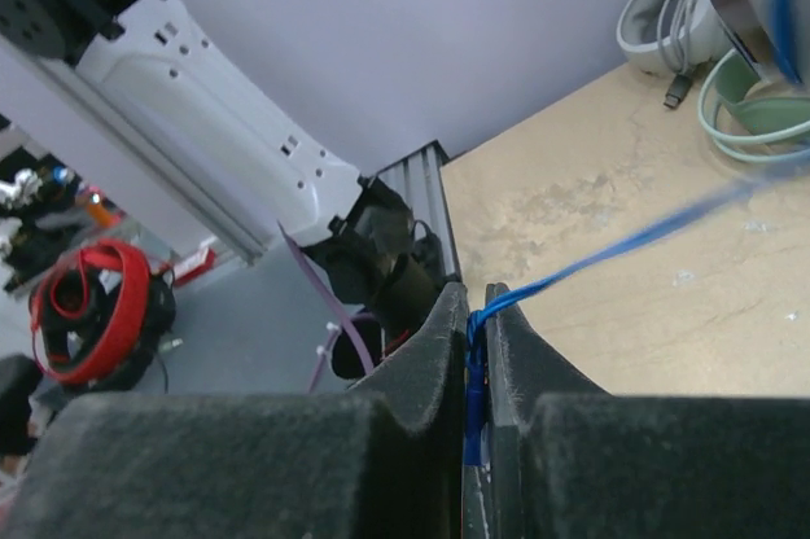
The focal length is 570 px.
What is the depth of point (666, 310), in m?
0.426
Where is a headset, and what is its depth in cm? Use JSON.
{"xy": [119, 319], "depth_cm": 68.9}
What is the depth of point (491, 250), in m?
0.574
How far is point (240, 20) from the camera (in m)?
0.638
